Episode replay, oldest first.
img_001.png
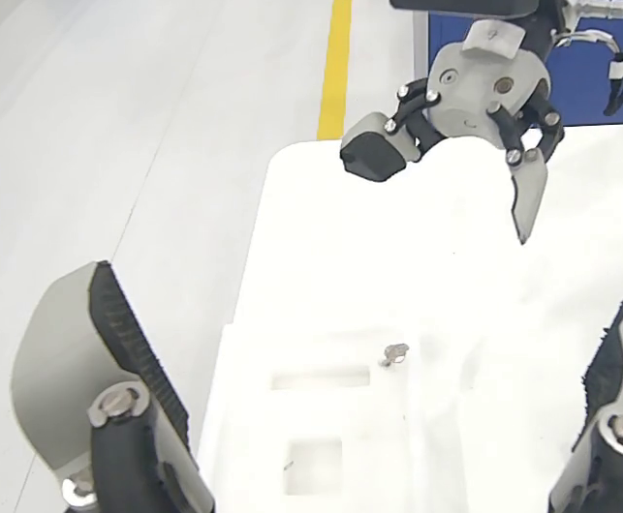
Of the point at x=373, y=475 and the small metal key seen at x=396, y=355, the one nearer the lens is the point at x=373, y=475.
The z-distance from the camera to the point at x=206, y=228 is 152 centimeters.
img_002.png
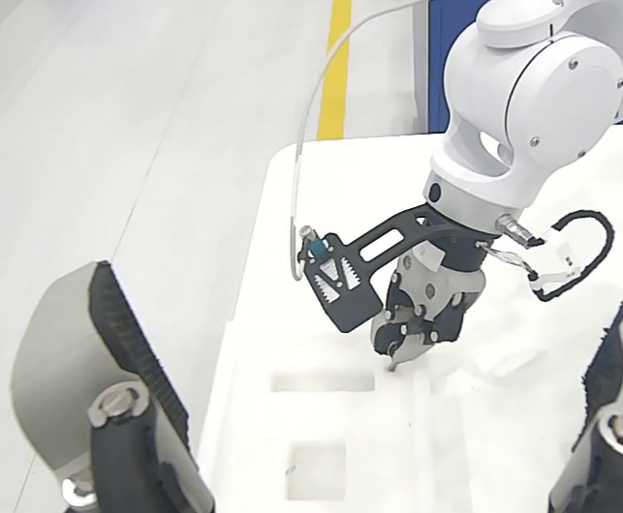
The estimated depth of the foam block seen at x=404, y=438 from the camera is 39 centimeters.
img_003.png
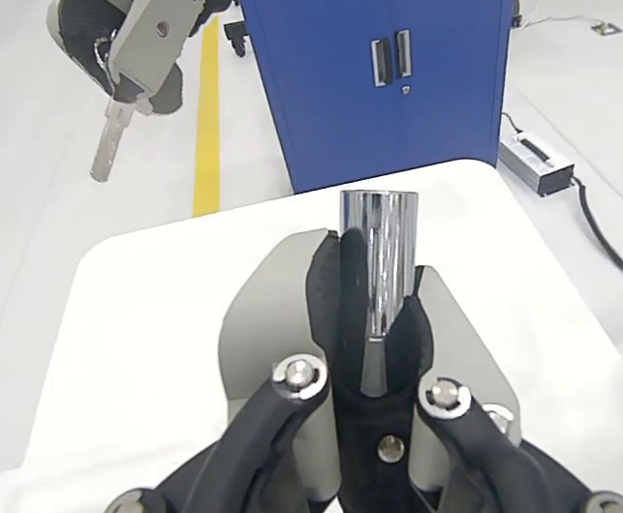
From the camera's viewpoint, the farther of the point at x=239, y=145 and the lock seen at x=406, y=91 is the point at x=239, y=145.
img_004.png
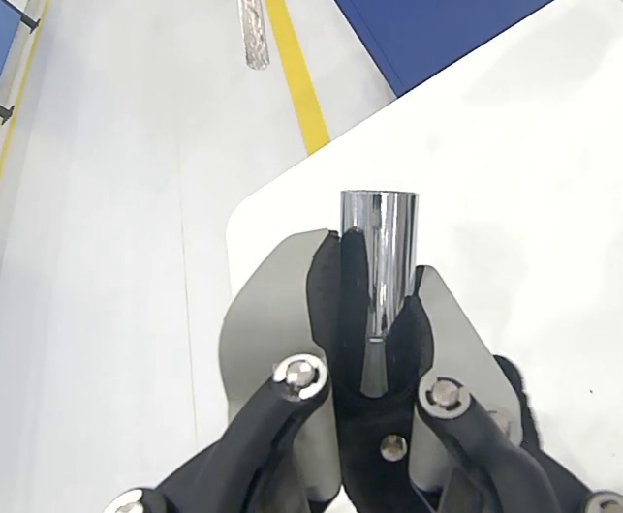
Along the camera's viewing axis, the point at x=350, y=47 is 176 centimeters out.
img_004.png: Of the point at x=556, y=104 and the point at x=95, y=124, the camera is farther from the point at x=95, y=124.
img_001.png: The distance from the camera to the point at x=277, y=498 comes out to 39 centimeters.
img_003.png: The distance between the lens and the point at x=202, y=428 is 42 centimeters.
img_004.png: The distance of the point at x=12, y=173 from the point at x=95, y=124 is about 95 centimeters.
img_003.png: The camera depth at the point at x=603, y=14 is 229 centimeters.
